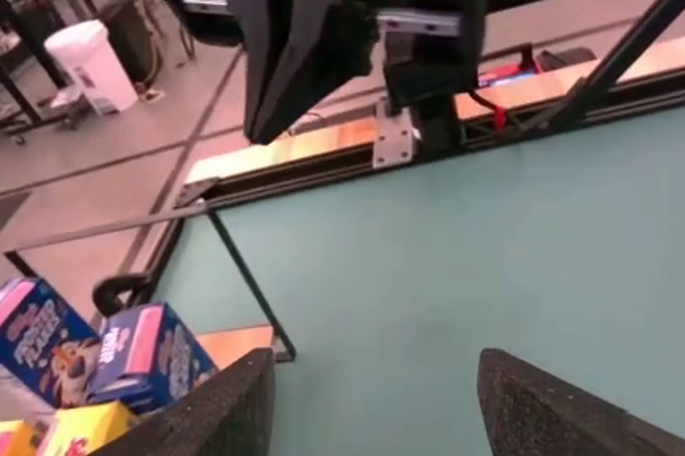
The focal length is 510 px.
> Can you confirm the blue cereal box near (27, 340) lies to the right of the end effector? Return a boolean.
false
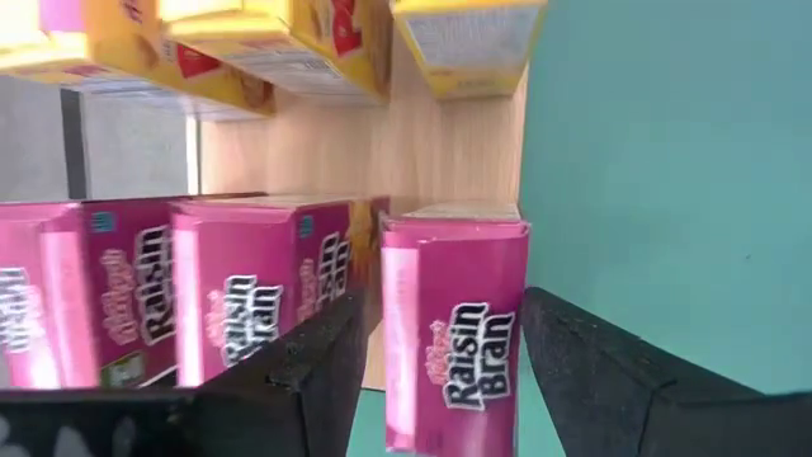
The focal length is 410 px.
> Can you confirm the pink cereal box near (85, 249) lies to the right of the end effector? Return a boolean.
false
